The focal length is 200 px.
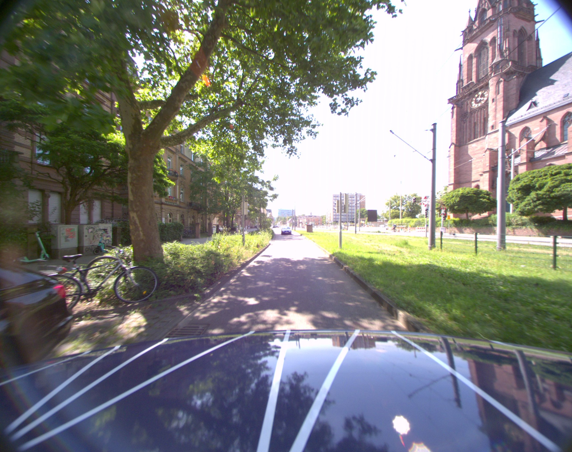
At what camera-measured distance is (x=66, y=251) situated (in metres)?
8.81

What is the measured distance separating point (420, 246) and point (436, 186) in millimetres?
4834

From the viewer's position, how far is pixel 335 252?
33.6 feet

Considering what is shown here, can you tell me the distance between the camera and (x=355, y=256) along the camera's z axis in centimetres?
972

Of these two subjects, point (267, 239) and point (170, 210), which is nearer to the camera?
point (267, 239)

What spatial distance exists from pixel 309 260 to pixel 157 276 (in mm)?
6375

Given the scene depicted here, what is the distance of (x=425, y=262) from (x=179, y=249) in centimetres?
931

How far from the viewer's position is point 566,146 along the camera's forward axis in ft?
93.6

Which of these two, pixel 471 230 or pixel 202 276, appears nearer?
pixel 202 276

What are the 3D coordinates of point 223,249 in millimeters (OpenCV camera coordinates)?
(-2803, 1065, 9166)

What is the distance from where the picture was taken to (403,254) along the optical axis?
10.9 metres

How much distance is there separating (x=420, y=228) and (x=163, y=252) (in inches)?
1885

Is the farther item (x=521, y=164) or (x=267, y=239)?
(x=521, y=164)

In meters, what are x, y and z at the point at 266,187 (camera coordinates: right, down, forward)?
(-3.70, -7.04, 37.96)

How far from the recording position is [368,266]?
301 inches

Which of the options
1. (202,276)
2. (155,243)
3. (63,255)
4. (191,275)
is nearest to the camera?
(191,275)

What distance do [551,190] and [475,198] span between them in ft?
32.4

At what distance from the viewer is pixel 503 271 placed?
22.0 ft

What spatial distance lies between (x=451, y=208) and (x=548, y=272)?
32983mm

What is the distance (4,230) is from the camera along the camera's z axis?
695 cm

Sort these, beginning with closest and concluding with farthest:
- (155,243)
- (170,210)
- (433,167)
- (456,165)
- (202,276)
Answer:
1. (202,276)
2. (155,243)
3. (433,167)
4. (170,210)
5. (456,165)

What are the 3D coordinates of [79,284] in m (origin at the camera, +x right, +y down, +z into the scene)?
(-3.63, 1.03, 3.63)

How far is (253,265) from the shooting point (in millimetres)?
8743
